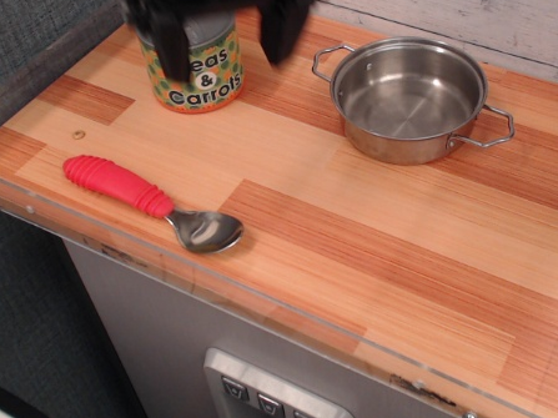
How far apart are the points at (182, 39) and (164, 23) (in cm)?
1.5
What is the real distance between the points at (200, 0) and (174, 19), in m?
0.02
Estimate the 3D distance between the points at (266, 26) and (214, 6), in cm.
5.2
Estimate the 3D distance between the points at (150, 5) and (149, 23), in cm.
0.9
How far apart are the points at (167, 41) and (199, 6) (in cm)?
2.3
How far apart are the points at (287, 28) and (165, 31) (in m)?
0.06
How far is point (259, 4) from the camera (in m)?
0.39
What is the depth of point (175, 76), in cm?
39.1
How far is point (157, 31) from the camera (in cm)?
36.2
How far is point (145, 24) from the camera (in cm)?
36.6
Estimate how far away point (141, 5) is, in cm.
35.9
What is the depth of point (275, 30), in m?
0.41
